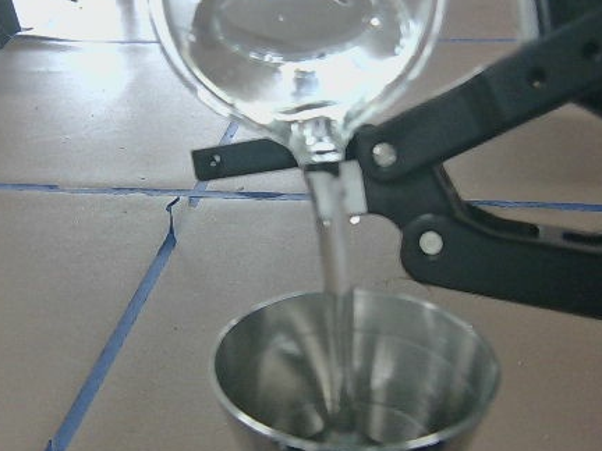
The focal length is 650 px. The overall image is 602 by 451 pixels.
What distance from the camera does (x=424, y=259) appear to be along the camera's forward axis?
0.136 m

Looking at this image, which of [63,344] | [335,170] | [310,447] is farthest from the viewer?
[63,344]

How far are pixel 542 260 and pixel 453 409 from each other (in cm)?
7.6

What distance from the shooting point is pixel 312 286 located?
1.463 ft

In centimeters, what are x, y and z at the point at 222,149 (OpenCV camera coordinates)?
(-1.8, -1.7, 14.5)

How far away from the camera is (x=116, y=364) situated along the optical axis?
39.4 cm

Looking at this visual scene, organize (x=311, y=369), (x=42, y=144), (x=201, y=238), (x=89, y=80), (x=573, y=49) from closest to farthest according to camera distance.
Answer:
1. (x=573, y=49)
2. (x=311, y=369)
3. (x=201, y=238)
4. (x=42, y=144)
5. (x=89, y=80)

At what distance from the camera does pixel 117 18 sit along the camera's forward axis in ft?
3.354

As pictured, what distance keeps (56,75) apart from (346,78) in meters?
0.779

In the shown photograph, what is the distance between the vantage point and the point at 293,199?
54.1 cm

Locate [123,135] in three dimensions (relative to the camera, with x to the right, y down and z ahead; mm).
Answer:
(-182, -92, 662)

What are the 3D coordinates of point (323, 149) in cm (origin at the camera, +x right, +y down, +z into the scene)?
(0.5, -1.6, 13.5)

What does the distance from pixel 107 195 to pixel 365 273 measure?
24.8 centimetres

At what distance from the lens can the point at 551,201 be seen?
1.694 feet

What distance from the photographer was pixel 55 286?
1.514ft

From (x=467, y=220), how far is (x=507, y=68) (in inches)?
1.25

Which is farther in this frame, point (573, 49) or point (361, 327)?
point (361, 327)

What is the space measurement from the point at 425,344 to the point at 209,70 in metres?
0.114

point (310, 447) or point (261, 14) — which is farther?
point (310, 447)

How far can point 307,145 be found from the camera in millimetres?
131

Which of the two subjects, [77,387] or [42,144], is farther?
[42,144]

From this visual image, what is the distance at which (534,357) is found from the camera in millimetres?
382

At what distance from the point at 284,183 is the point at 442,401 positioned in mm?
387
